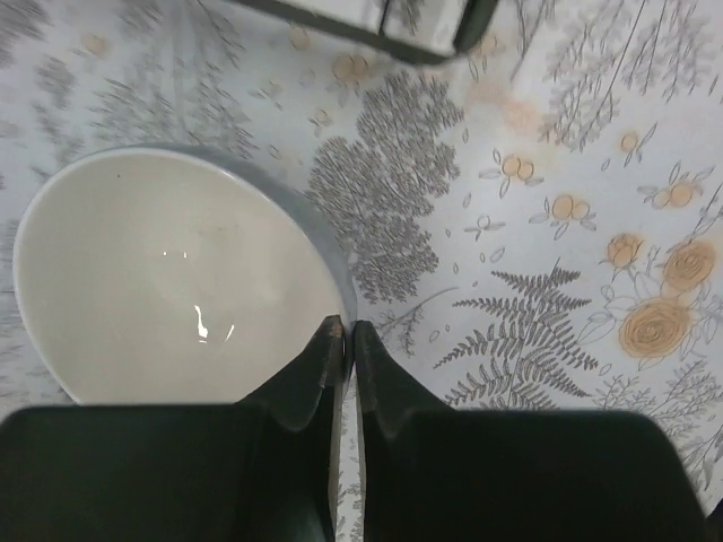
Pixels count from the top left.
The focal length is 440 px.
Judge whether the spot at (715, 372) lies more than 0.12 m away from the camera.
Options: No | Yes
Yes
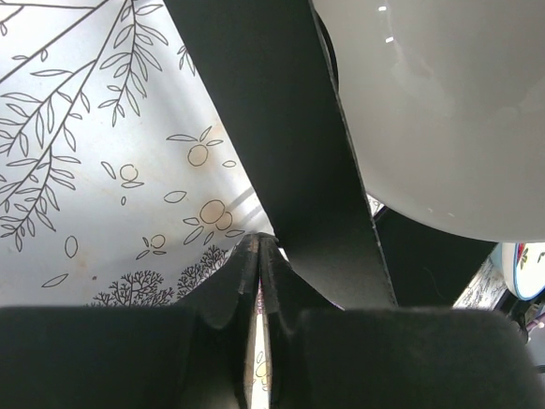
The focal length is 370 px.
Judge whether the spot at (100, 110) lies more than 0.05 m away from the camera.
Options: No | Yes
Yes
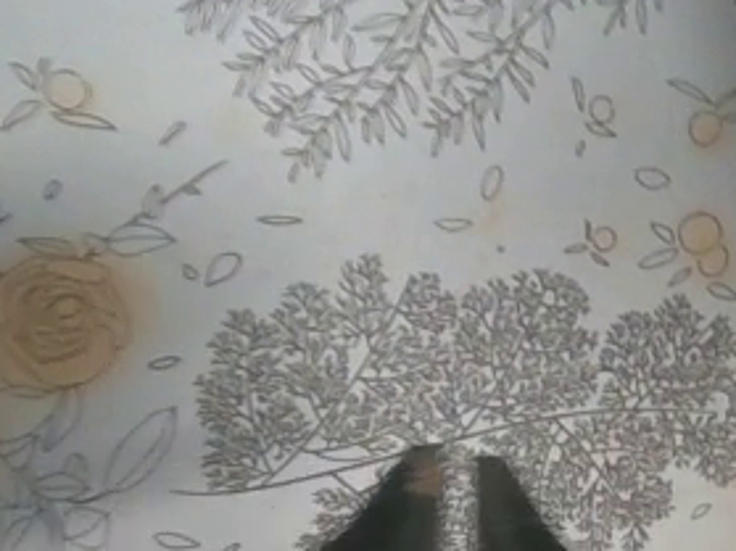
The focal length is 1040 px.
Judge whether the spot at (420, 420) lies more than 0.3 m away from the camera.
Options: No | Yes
No
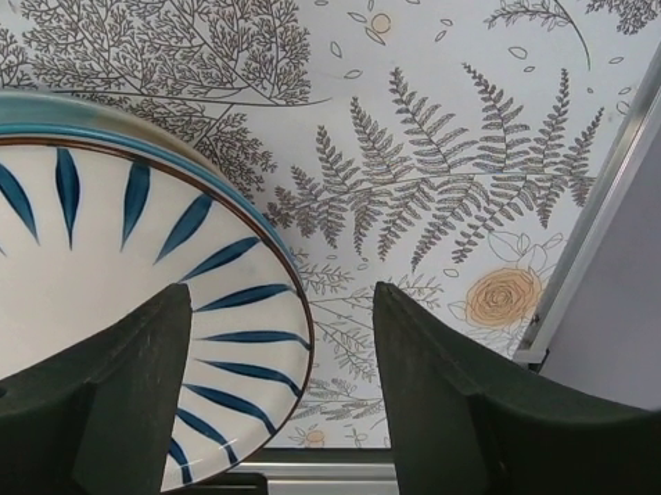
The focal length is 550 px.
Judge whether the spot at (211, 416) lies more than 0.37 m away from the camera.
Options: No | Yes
No
